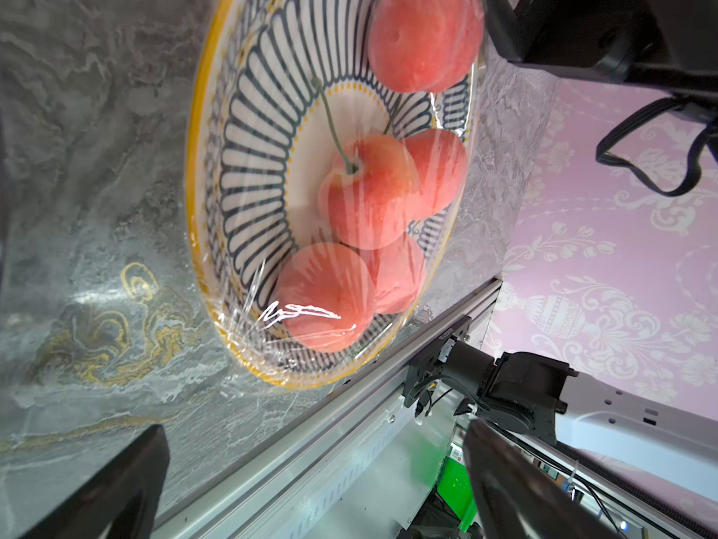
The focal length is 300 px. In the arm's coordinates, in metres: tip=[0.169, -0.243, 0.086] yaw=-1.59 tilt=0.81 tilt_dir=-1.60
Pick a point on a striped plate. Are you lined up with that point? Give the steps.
Striped plate: pixel (259, 152)
Going straight down, the gripper lands at: (202, 326)
Gap right in the image ≈ 0.034 m
Gap up in the image ≈ 0.071 m
Image right, in the arm's axes = (cos(yaw), sin(yaw)) = (cos(-1.59), sin(-1.59)) = (-0.019, -1.000)
Image up, in the arm's axes = (-sin(yaw), cos(yaw)) = (1.000, -0.019)
Move = gap right × image right + gap up × image up = 0.034 × (-0.019, -1.000) + 0.071 × (1.000, -0.019) = (0.070, -0.035) m
Target = tip + move = (0.169, -0.243) + (0.070, -0.035) = (0.239, -0.278) m
Length of the move = √(0.070² + (-0.035)²) = 0.078 m
Lined up (within 0.02 m)? 0.078 ≥ 0.02, so no
